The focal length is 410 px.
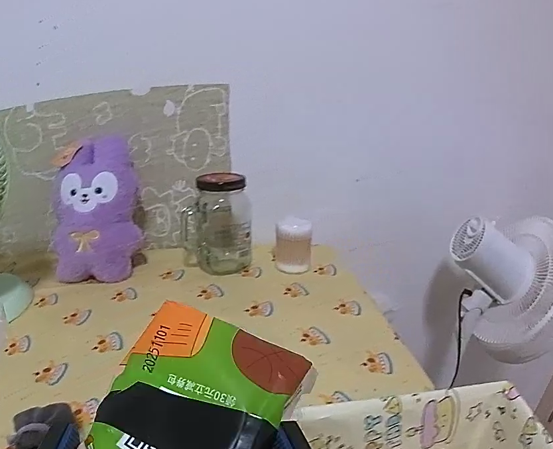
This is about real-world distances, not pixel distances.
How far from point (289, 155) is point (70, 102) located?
371 millimetres

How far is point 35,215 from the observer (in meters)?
0.620

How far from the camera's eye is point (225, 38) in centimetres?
62.0

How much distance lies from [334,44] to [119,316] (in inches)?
22.16

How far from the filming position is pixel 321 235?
0.763 m

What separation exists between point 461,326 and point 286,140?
46.7cm

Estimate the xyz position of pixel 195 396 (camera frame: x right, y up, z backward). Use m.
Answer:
(-0.021, -0.047, -0.104)

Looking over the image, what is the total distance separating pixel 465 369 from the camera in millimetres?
989

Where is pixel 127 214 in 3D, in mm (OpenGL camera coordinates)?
(-218, 19, -582)

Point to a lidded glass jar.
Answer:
(222, 224)

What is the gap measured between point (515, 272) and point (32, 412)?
0.757 m

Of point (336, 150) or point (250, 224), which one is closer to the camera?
point (250, 224)

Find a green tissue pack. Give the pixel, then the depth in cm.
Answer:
(191, 434), 9.5 cm

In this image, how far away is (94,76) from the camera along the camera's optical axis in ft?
1.916

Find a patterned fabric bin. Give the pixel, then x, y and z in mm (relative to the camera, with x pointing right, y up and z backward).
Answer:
[509,420], at (175, -120, -232)

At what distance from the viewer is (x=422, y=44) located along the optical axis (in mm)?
694

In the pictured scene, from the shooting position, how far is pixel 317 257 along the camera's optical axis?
0.688 metres

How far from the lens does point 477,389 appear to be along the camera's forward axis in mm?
242

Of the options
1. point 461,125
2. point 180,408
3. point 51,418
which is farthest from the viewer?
point 461,125

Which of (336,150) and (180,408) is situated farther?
(336,150)

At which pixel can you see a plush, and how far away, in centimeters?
(95, 216), 54.8 centimeters
